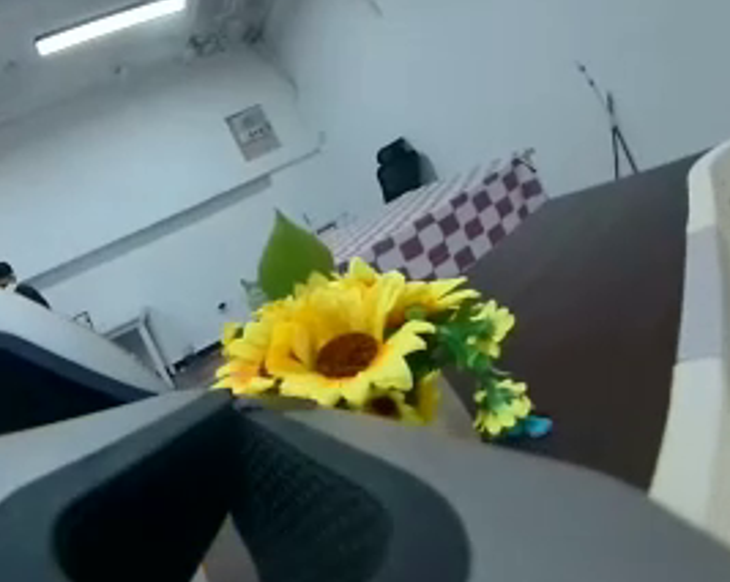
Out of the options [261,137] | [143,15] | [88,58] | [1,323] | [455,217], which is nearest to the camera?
[1,323]

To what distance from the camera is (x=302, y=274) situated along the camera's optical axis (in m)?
0.306

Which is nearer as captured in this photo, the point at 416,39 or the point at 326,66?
the point at 416,39

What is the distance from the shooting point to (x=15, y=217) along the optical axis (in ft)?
9.399

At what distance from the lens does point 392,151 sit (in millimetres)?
3361

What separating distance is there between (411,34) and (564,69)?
1114 millimetres

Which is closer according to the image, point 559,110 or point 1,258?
point 559,110

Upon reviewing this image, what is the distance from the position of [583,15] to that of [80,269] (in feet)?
13.840

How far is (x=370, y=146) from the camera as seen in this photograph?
11.996ft

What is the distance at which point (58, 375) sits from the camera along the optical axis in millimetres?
116

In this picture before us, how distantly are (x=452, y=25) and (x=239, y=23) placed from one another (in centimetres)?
246.1

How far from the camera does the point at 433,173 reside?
128.89 inches

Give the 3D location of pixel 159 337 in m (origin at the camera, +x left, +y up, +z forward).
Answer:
(1.903, -0.519, 3.667)

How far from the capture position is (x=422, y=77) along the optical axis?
276.7cm

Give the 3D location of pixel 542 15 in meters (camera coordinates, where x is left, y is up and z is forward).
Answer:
(-1.035, 1.362, 1.906)

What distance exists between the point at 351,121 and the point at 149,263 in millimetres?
2373

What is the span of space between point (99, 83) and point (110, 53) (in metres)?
0.390

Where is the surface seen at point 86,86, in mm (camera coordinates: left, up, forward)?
(2697, 1969, 3071)

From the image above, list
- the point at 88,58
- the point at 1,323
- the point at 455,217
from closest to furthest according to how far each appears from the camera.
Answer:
the point at 1,323 < the point at 455,217 < the point at 88,58

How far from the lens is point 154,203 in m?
3.505

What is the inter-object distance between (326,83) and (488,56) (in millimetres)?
1785

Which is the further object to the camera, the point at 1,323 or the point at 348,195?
the point at 348,195

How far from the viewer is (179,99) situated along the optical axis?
11.564 ft
